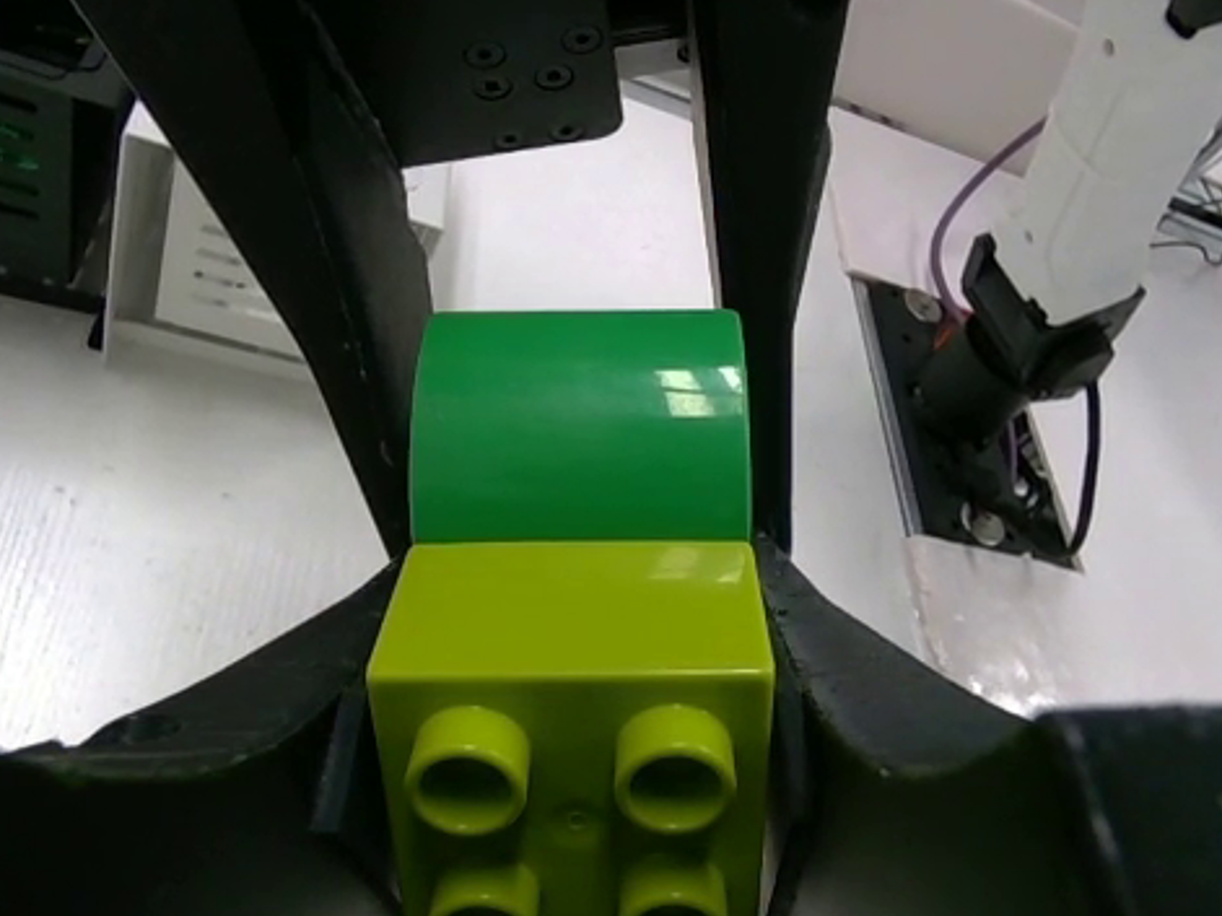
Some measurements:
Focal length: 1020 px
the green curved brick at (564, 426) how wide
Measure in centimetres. Something like 3 cm.
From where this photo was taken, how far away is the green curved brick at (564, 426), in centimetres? Somewhere near 9 cm.
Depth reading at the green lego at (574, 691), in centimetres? Around 7 cm.
